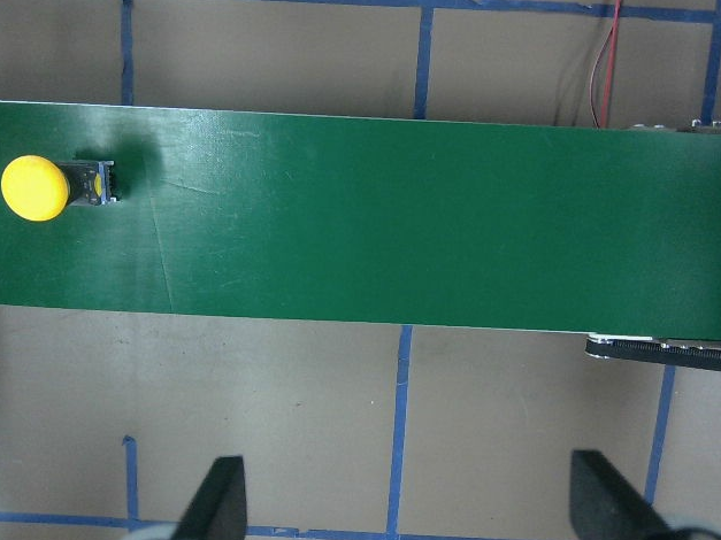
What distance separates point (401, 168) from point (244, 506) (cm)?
27.3 cm
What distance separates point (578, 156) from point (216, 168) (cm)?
25.4 cm
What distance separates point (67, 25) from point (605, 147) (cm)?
42.8 cm
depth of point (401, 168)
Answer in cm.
37.5 cm
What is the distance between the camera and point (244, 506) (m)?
0.147 m
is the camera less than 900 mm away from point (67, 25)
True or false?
true
